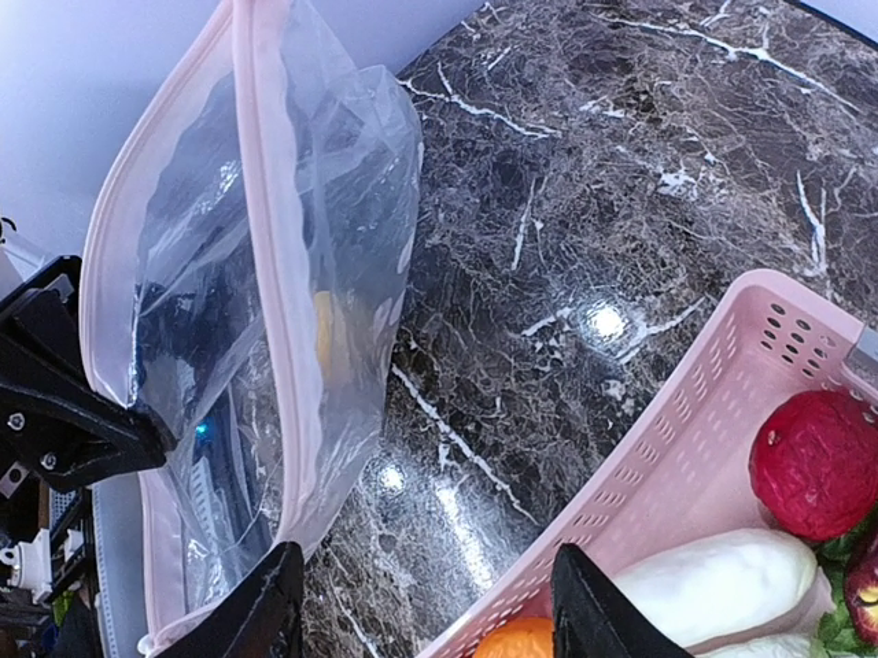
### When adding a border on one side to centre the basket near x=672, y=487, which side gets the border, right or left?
right

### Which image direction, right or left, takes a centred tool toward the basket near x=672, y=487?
right

